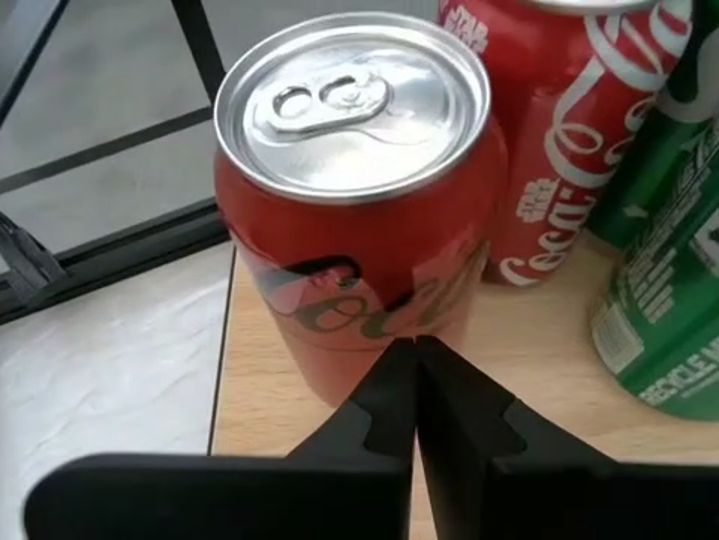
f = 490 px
[request] I'd like the distance from the camera to the spot at pixel (528, 327).
[reply] 19.5cm
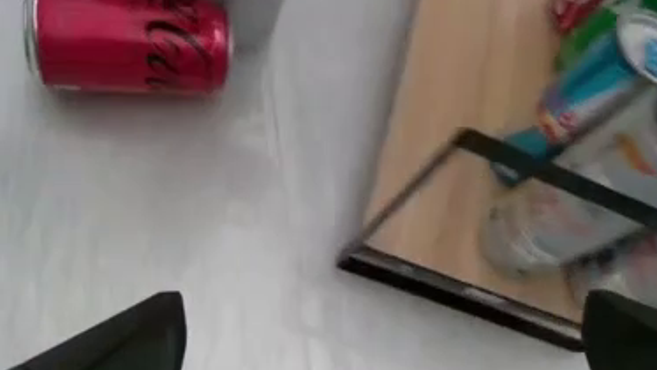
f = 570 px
[request] I'd like the distance from the camera to the spot at pixel (138, 335).
[reply] 8.5cm
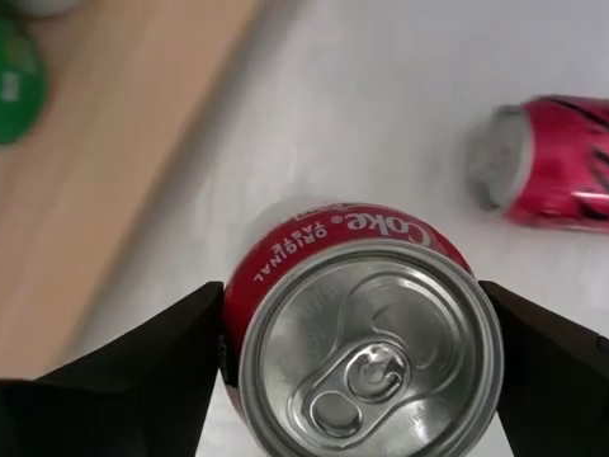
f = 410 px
[request] I'd like the distance from the camera to the spot at pixel (163, 387).
[reply] 7.0cm
